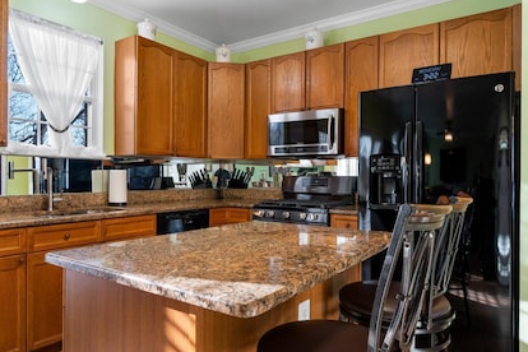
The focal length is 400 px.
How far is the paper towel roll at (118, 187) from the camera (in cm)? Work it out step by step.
Endpoints: (117, 168), (117, 206)
Real size ≈ 33.1 cm
Apparent size = 206 - 168 = 38 px
Depth = focal length * real size / apparent size = 400 * 33.1 / 38 = 348.4 cm
